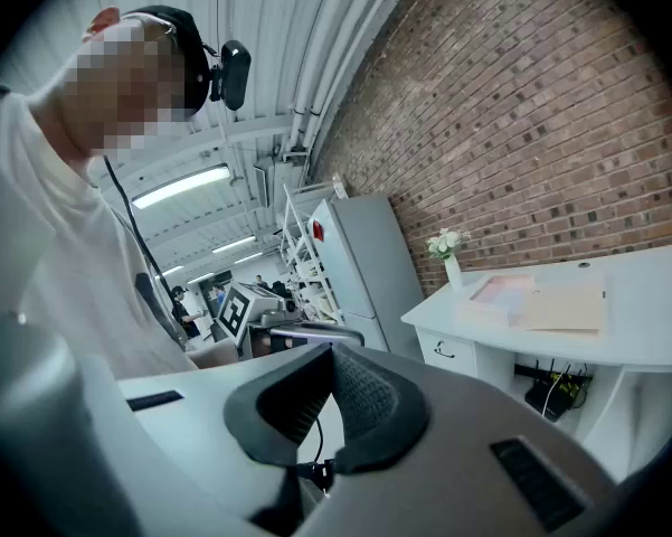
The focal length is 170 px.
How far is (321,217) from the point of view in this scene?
1210mm

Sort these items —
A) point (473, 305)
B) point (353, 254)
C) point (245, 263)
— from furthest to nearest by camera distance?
1. point (245, 263)
2. point (353, 254)
3. point (473, 305)

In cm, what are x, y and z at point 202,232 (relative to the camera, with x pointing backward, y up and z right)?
(-329.8, 83.7, -315.3)

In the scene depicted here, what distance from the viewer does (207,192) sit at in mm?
2455

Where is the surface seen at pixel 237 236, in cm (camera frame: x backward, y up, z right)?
(-410.8, 85.0, -266.8)

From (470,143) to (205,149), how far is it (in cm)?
237.6

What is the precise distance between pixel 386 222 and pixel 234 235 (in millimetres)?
4193

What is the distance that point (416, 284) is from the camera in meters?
1.308

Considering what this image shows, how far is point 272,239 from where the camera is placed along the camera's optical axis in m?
4.192

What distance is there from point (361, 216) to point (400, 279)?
0.561 m

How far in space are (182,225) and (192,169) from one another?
1.879 m

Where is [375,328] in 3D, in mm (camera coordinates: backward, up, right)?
(-1128, -419, 273)

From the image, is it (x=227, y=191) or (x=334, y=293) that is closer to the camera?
(x=334, y=293)

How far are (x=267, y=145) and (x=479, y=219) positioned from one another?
8.795 ft

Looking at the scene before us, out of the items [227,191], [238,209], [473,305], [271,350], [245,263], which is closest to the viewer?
[271,350]

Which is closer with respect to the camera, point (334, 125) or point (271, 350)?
point (271, 350)

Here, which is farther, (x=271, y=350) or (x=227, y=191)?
(x=227, y=191)

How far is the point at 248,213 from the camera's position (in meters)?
3.525

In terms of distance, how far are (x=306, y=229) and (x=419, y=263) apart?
46.99 inches

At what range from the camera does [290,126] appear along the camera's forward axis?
5.190ft

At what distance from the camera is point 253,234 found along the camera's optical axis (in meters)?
4.113

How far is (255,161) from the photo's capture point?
224.9cm

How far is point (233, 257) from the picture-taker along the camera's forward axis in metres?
4.000
